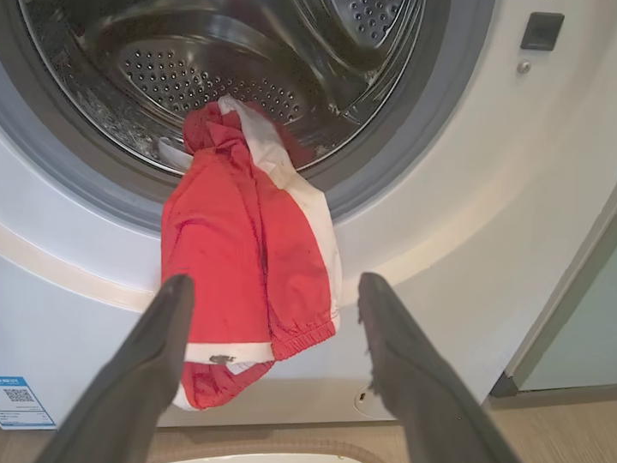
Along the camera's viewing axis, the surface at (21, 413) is 476mm out.
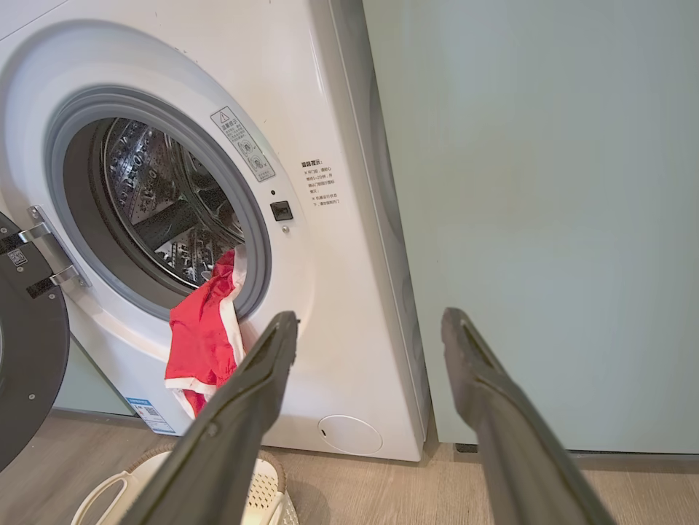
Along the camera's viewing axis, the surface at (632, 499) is 479mm out.
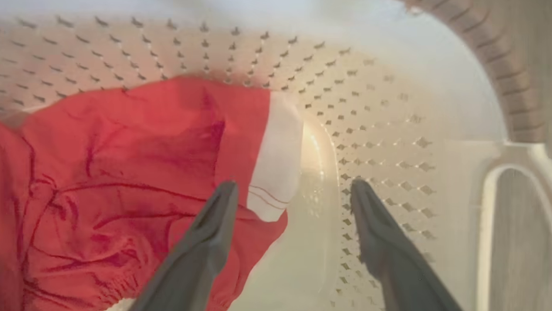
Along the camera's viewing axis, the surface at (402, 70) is 115mm out.
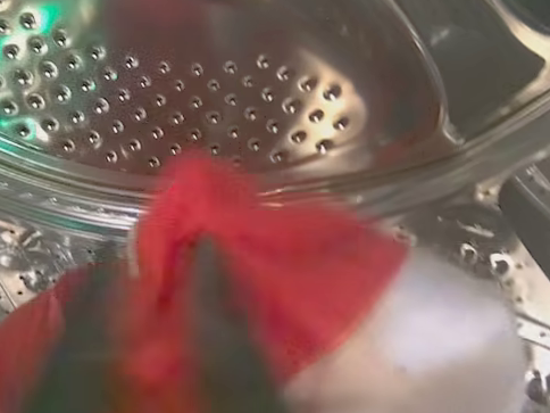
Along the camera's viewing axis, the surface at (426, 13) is 277mm out.
